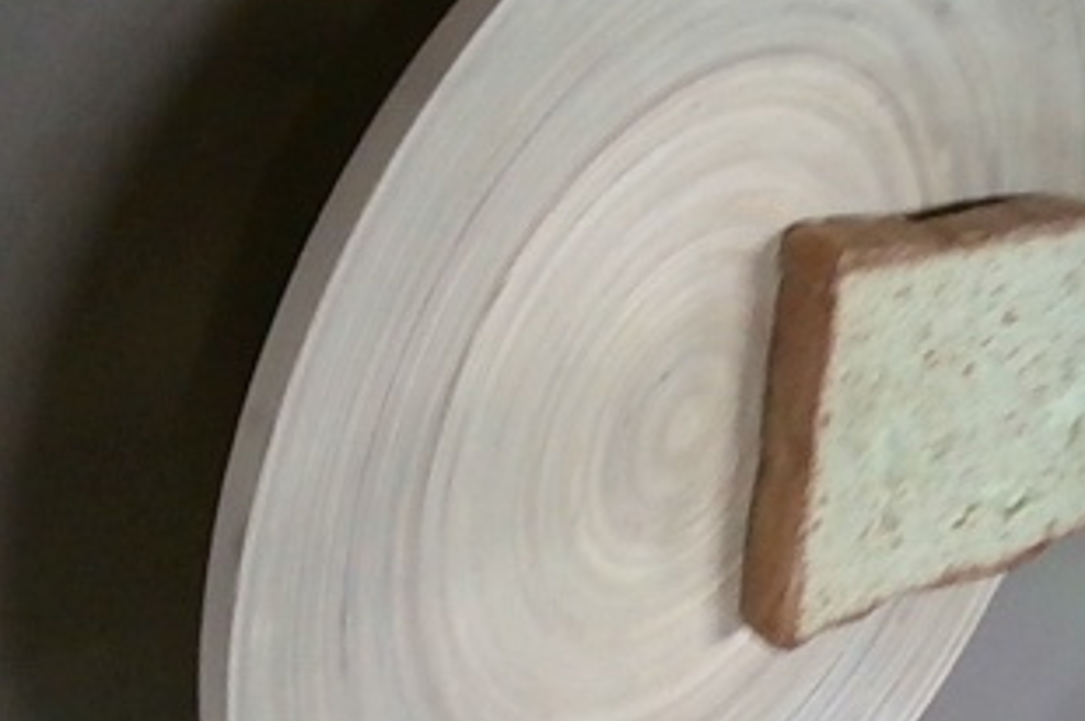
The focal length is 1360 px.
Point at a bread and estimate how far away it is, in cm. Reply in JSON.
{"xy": [971, 365], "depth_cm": 35.4}
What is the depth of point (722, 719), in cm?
38.3
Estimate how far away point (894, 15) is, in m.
0.303
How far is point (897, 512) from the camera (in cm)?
36.5
